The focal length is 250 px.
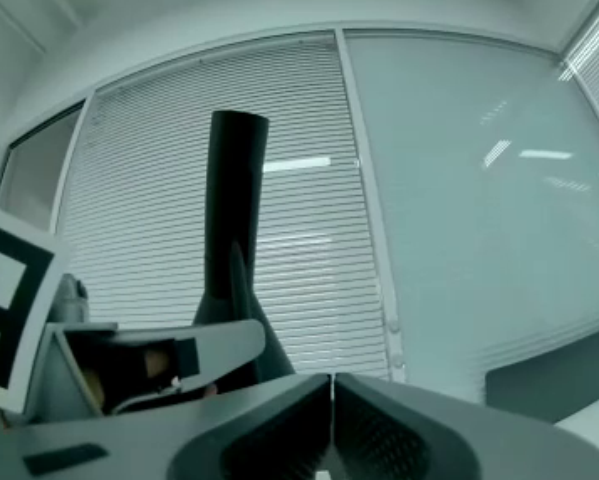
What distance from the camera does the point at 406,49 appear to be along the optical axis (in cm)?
86.3

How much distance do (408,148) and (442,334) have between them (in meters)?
0.576

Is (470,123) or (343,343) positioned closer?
(343,343)

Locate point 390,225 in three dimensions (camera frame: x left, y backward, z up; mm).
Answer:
(-254, -684, 42)

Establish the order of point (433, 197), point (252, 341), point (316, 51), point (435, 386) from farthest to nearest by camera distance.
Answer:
point (316, 51), point (433, 197), point (435, 386), point (252, 341)

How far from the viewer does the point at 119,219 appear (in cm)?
84.1

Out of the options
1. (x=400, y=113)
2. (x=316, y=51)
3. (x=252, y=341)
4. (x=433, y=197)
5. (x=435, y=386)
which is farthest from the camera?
(x=316, y=51)

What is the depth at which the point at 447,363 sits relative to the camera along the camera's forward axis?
558mm

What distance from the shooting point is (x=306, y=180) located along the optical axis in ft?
2.519

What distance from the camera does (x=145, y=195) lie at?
84.6 cm

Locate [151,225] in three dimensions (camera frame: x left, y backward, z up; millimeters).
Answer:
(495, -810, 51)

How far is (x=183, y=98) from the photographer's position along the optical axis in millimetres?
947

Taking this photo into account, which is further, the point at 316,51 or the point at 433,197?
the point at 316,51

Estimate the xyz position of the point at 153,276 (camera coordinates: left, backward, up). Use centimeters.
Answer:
(46.5, -76.3, -10.8)

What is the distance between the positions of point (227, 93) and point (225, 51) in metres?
0.281

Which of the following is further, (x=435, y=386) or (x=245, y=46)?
(x=245, y=46)

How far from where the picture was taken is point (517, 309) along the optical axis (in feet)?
1.814

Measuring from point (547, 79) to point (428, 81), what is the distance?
0.666m

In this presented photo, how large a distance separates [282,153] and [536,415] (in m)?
1.119

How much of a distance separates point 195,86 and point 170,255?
2.308ft

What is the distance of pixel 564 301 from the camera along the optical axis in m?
0.522

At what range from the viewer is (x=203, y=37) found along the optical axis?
3.347 feet

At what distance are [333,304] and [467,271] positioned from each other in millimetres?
394
